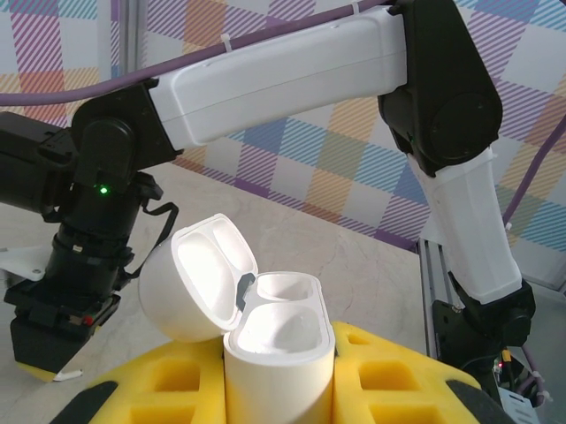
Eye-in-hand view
The z-distance from the camera to the surface at 462,94 is 9.4 inches.
The z-distance from the camera to the surface at 511,49 is 22.7 inches.
Of the surface at 500,242 and the surface at 188,216, the lower depth value goes to the surface at 500,242.
Seen from the camera, the surface at 282,334 lies at a depth of 2.7 inches.
The depth of the surface at 365,256 is 25.4 inches.
